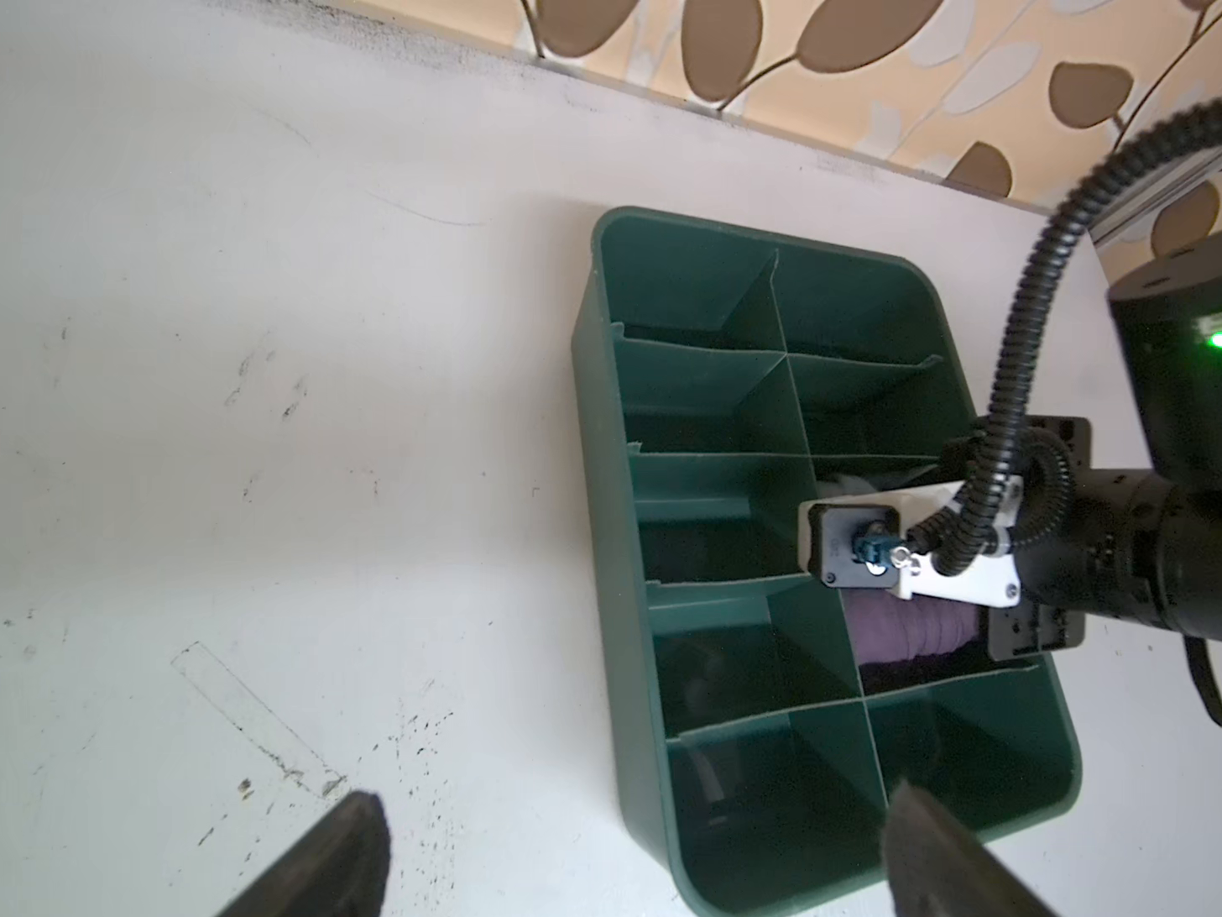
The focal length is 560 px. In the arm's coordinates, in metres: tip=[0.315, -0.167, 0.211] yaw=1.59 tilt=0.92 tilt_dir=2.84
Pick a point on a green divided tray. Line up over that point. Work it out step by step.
Green divided tray: at (766, 365)
Spot straight below the gripper: (473, 780)
Offset right in the picture ≈ 0.136 m
Offset up in the picture ≈ 0.206 m
Picture right, in the arm's axes = (cos(yaw), sin(yaw)) = (cos(1.59), sin(1.59)) = (-0.019, 1.000)
Picture up, in the arm's axes = (-sin(yaw), cos(yaw)) = (-1.000, -0.019)
Move = offset right * picture right + offset up * picture up = 0.136 * (-0.019, 1.000) + 0.206 * (-1.000, -0.019) = (-0.209, 0.132) m
Target = tip + move = (0.315, -0.167) + (-0.209, 0.132) = (0.106, -0.035) m
Length of the move = sqrt((-0.209)^2 + 0.132^2) = 0.247 m
Lined up before the move (within 0.02 m)? 0.247 >= 0.02, so no
